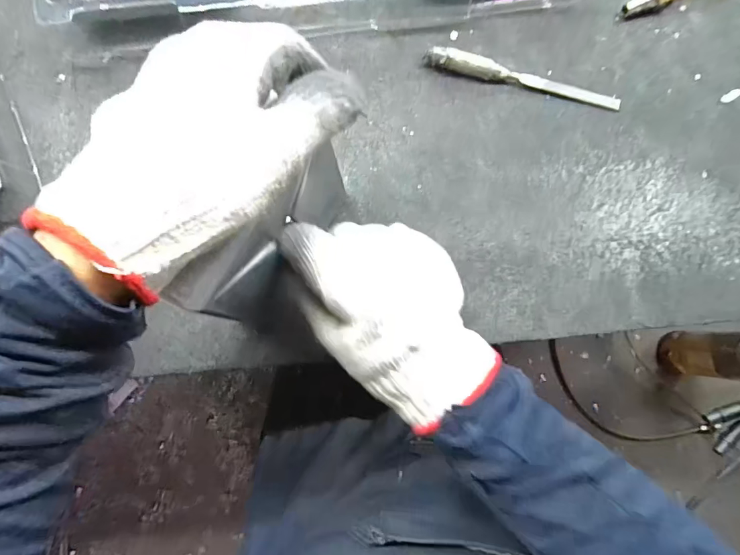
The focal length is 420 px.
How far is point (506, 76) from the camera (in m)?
0.362
